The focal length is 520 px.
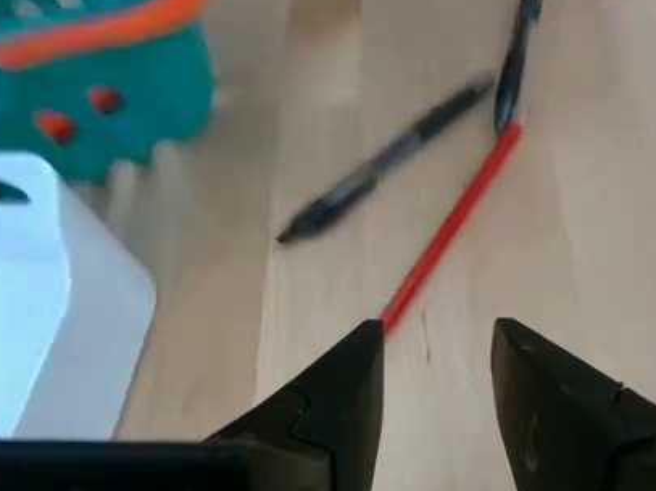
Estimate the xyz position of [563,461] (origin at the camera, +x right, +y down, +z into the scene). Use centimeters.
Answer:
(3.2, 3.0, 6.8)

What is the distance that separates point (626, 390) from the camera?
0.227 feet

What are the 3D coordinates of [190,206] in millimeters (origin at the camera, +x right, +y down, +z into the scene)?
(-71, -20, 287)

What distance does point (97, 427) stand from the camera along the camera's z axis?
21.5cm

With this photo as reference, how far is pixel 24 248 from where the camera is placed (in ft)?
0.910

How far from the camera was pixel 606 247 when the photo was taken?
8.56 inches

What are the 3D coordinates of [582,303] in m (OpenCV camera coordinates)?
(0.108, 0.025, 0.209)

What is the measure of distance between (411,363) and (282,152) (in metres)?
0.138

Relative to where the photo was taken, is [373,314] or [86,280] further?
[373,314]

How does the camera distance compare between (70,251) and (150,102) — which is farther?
(150,102)

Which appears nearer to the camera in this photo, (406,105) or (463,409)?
(463,409)

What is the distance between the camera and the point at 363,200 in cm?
26.2

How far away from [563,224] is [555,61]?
0.104m

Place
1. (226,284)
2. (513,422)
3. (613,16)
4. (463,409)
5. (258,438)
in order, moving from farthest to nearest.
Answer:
1. (613,16)
2. (226,284)
3. (463,409)
4. (513,422)
5. (258,438)

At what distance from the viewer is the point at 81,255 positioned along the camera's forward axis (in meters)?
0.210

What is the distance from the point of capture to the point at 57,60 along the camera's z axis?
9.46 inches

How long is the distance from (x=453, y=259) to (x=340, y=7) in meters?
0.197

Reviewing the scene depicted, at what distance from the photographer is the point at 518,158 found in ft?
0.822

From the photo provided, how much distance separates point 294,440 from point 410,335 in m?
0.169

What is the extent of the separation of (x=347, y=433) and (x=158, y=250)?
9.19 inches

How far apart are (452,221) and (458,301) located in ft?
0.129

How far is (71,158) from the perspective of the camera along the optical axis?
29.0 cm

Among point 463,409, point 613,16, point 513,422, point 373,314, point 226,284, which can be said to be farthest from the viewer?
point 613,16
